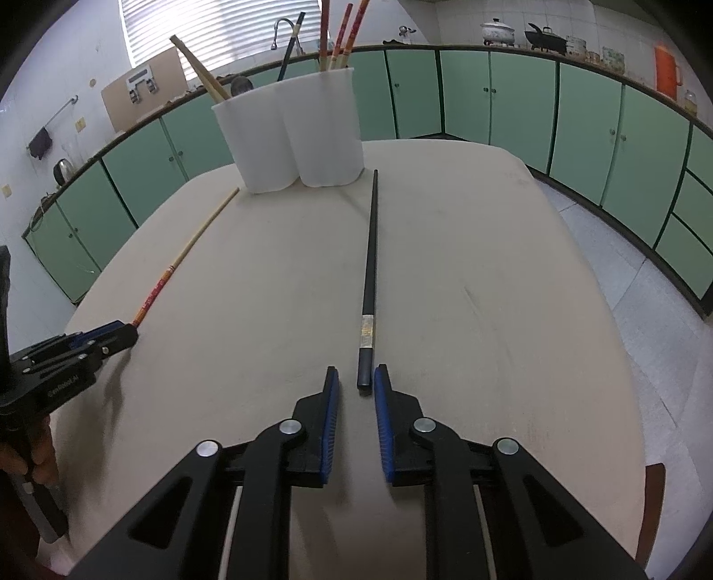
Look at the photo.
Work out which of the black chopstick located at (370, 268) and the red chopstick located at (178, 263) is closer to the camera. Answer: black chopstick
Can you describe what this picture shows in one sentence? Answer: Two black grippers are at a pale table with chopsticks lying on it and a white utensil holder at the far end, in a kitchen with green cabinets.
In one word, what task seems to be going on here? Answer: Tidying
I need the actual distance from the spot at pixel (492, 396) to the red chopstick located at (178, 263), not the on-screen one. Give it in millimeters. Answer: 276
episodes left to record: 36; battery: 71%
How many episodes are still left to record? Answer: There are 36 episodes left to record.
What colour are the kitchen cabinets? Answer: The kitchen cabinets are green.
Depth to the spot at pixel (165, 145), please. Give it in millimeters. Answer: 1047
